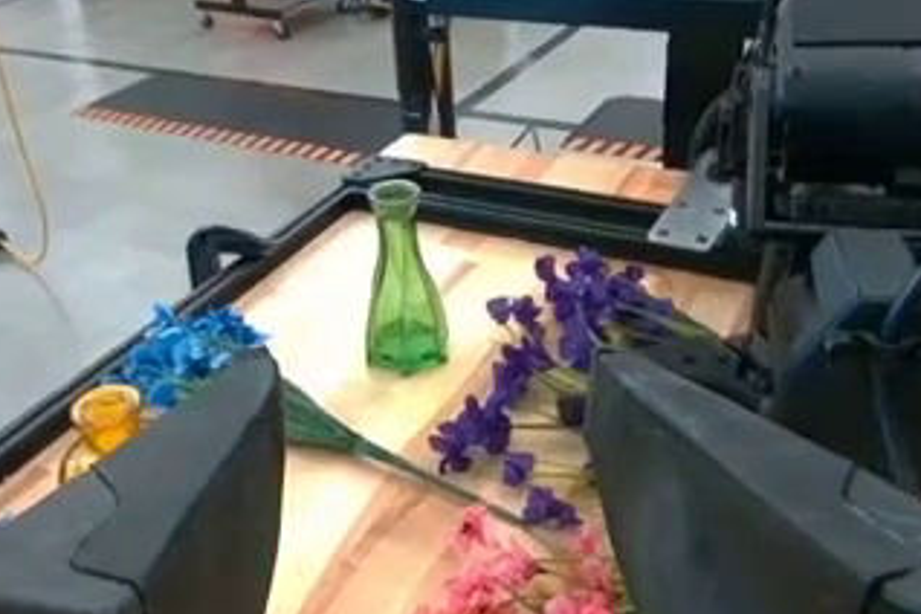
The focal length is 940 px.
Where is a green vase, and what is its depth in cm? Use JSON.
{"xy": [409, 331], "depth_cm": 65.7}
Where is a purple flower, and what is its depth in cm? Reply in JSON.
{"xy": [551, 511], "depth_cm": 52.2}
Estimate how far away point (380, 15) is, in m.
4.602
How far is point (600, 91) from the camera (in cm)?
339.7
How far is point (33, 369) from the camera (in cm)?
225.5
